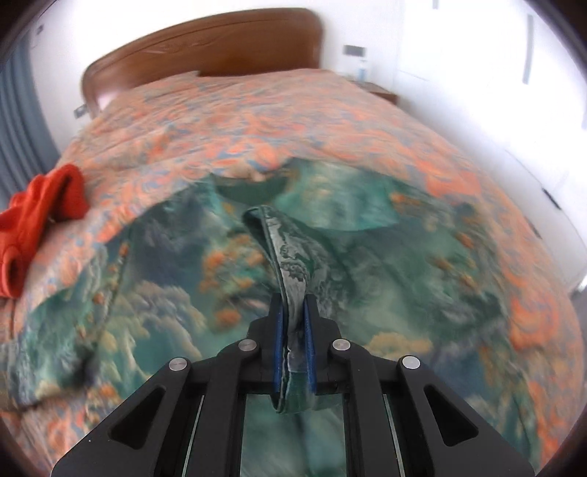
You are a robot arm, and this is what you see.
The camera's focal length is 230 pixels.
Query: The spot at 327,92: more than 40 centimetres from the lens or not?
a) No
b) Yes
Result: b) Yes
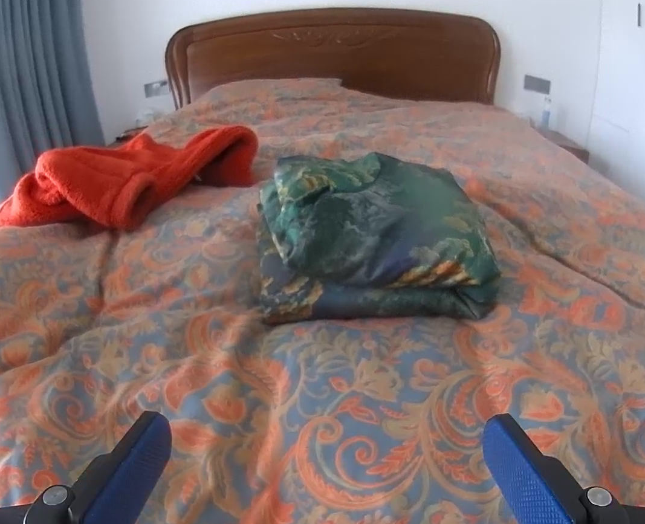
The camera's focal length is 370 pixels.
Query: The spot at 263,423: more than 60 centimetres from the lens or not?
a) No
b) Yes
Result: a) No
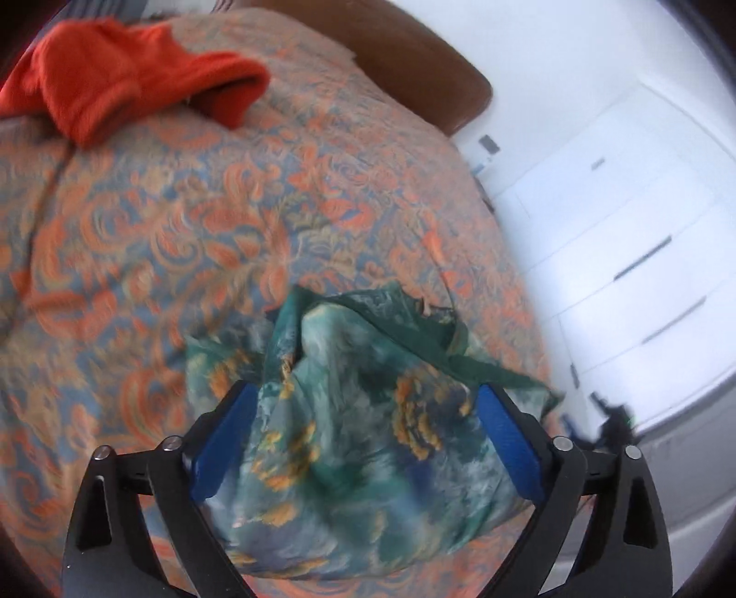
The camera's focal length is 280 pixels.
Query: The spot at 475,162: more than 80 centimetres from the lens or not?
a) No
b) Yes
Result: b) Yes
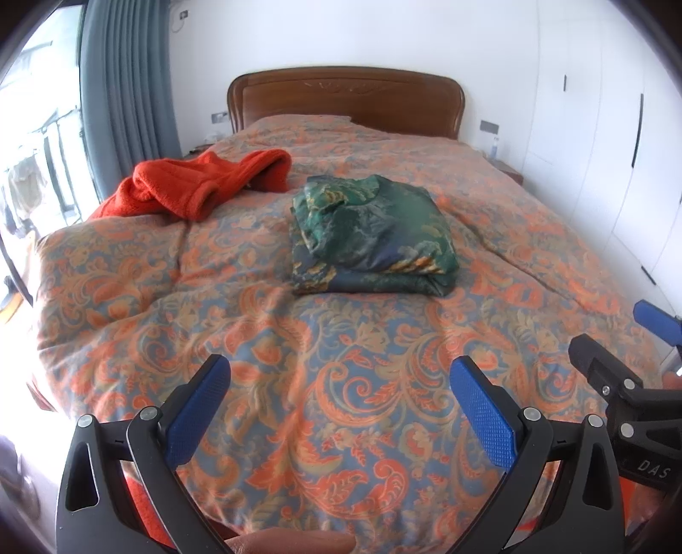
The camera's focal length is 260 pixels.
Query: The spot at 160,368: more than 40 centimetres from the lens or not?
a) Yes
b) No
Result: b) No
